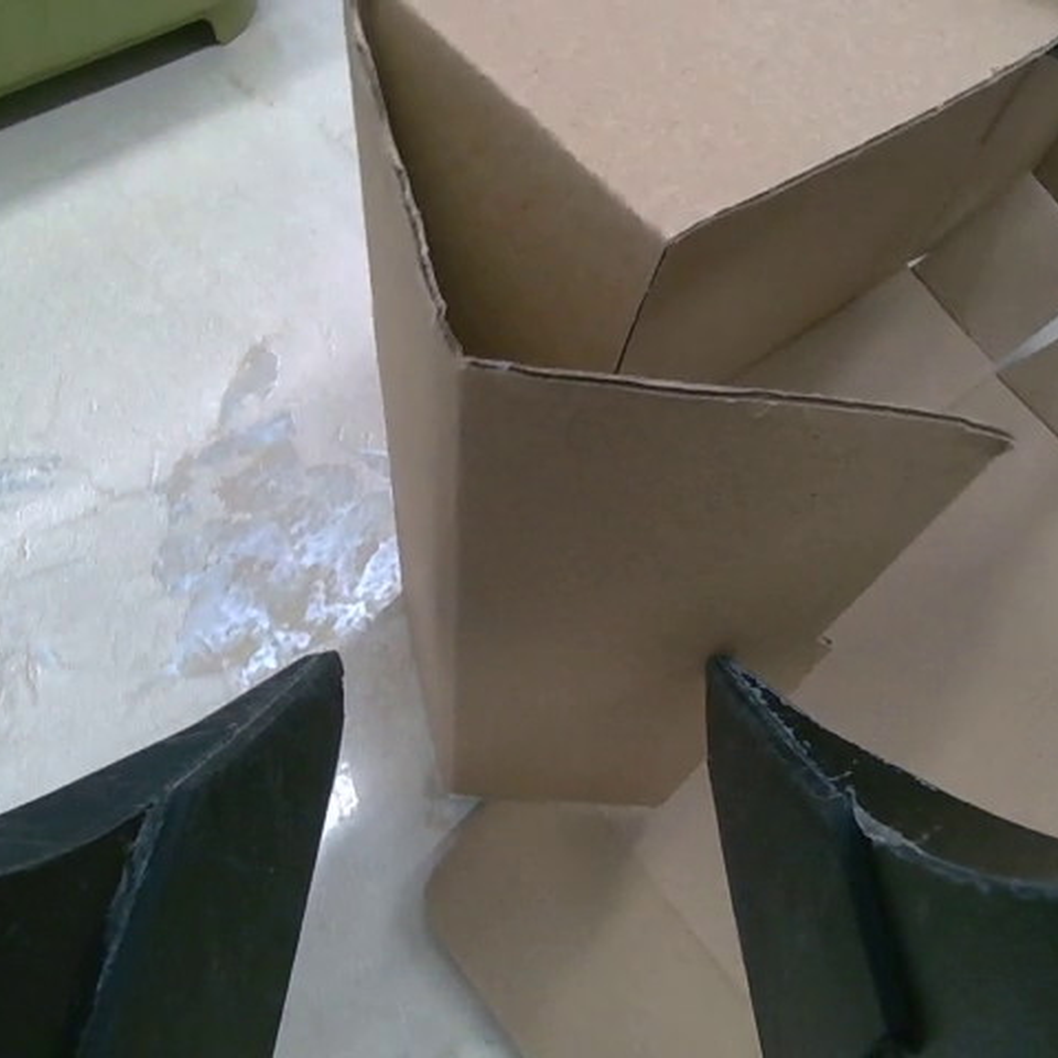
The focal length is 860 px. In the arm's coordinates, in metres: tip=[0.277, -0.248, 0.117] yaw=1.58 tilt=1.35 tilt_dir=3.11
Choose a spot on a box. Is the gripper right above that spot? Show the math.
Box: pixel (611, 219)
Where the gripper would land: (522, 678)
Gap right in the picture ≈ -0.004 m
Gap up in the picture ≈ 0.023 m
Picture right, in the arm's axes = (cos(yaw), sin(yaw)) = (cos(1.58), sin(1.58)) = (-0.009, 1.000)
Picture up, in the arm's axes = (-sin(yaw), cos(yaw)) = (-1.000, -0.009)
Move = gap right · picture right + gap up · picture up = -0.004 · (-0.009, 1.000) + 0.023 · (-1.000, -0.009) = (-0.023, -0.004) m
Target = tip + move = (0.277, -0.248) + (-0.023, -0.004) = (0.254, -0.252) m
Length of the move = √((-0.023)² + (-0.004)²) = 0.023 m
Lined up (within 0.02 m)? 0.023 ≥ 0.02, so no
